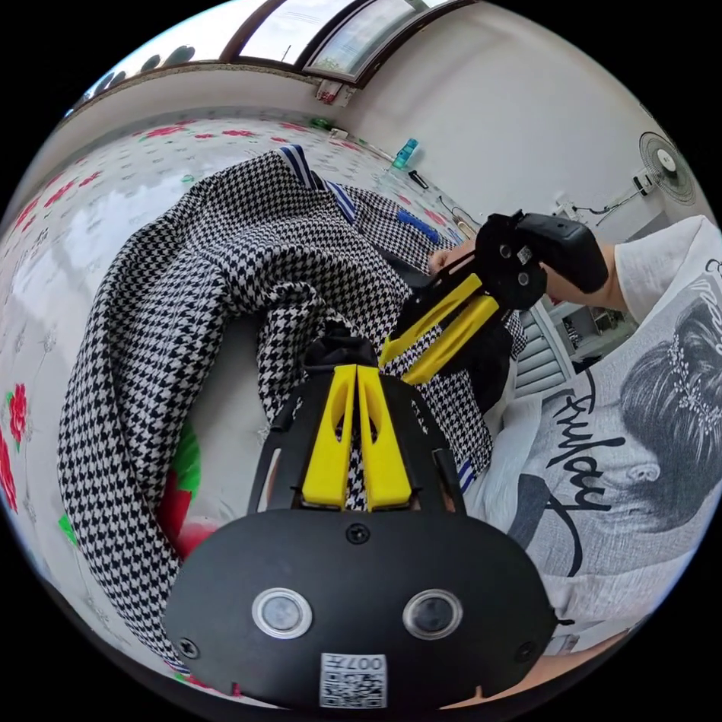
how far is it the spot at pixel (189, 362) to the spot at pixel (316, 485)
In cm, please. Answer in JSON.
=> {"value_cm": 15.0}
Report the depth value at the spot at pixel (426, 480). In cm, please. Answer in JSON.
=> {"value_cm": 6.4}
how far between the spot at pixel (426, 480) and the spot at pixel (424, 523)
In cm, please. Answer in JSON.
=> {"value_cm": 1.9}
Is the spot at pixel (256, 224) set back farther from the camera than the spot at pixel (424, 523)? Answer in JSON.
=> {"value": true}
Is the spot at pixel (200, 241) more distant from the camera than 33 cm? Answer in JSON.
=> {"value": false}
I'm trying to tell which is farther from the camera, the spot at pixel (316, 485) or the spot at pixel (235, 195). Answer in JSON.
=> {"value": "spot at pixel (235, 195)"}
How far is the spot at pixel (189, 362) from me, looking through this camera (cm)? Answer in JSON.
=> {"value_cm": 13.9}
